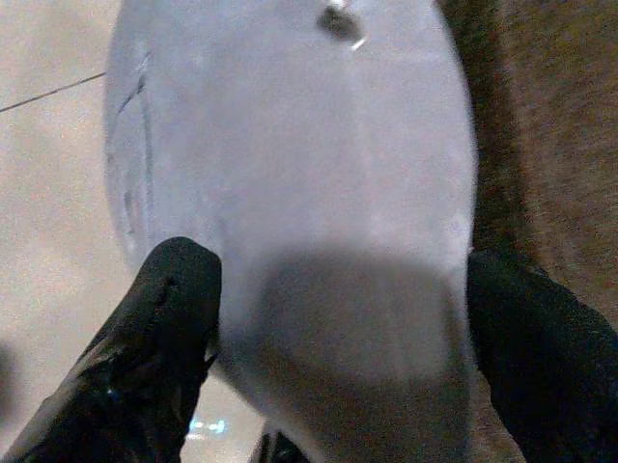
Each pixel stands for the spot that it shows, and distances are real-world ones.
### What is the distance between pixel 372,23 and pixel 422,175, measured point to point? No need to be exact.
about 3 cm

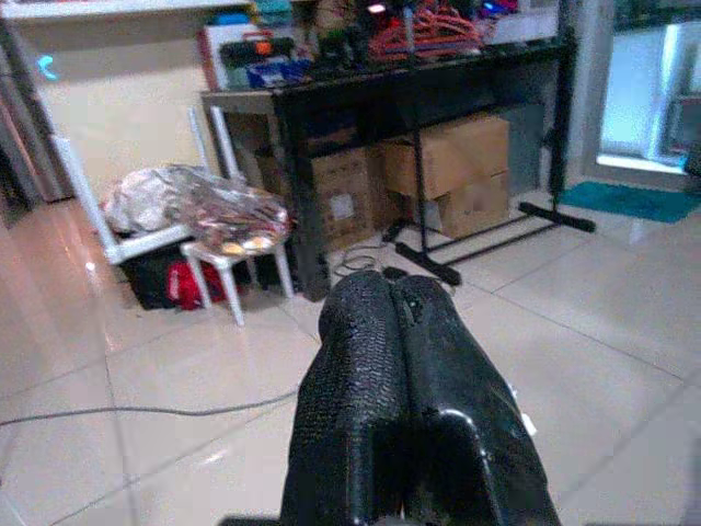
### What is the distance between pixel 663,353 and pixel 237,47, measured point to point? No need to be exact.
about 155 cm

